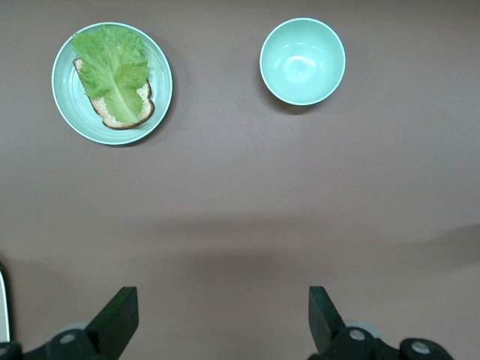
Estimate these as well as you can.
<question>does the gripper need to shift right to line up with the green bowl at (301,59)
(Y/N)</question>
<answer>Y.</answer>
